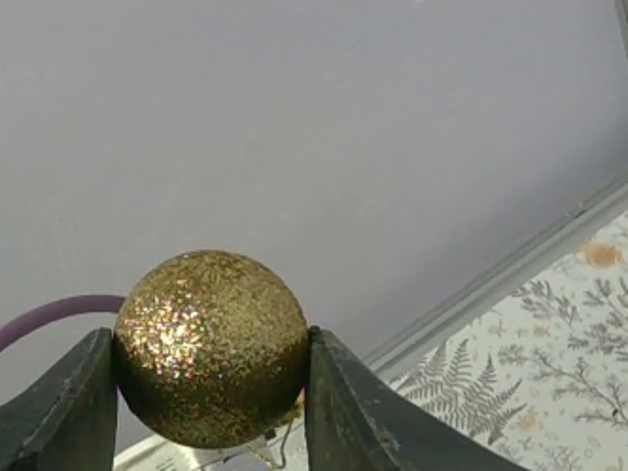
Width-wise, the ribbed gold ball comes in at 4 centimetres.
